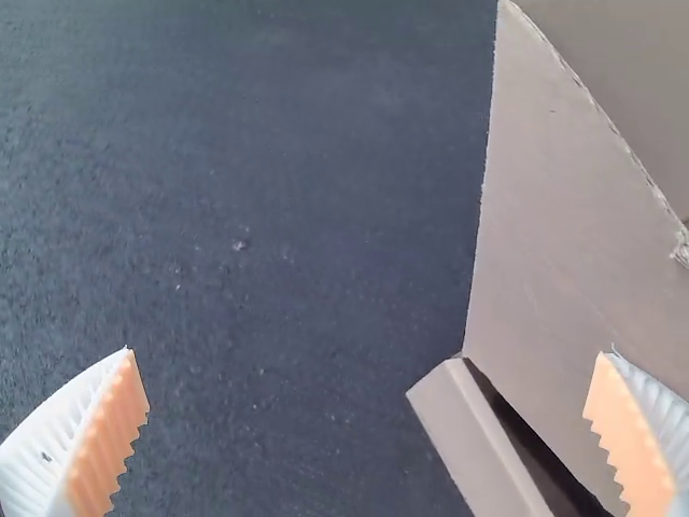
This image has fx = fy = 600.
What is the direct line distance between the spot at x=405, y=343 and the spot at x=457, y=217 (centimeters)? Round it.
As the crow flies, the spot at x=405, y=343 to the spot at x=457, y=217 is 7 cm.

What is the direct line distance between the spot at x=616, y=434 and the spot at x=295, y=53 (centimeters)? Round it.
As the crow flies, the spot at x=616, y=434 to the spot at x=295, y=53 is 30 cm.

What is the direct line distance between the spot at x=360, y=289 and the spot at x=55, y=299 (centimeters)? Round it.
As the crow flies, the spot at x=360, y=289 to the spot at x=55, y=299 is 16 cm.

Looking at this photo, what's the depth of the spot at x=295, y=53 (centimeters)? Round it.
The spot at x=295, y=53 sits 34 cm from the camera.

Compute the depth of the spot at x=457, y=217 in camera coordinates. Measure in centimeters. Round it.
The z-distance from the camera to the spot at x=457, y=217 is 31 cm.

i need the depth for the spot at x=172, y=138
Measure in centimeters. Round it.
Measured from the camera, the spot at x=172, y=138 is 31 cm away.

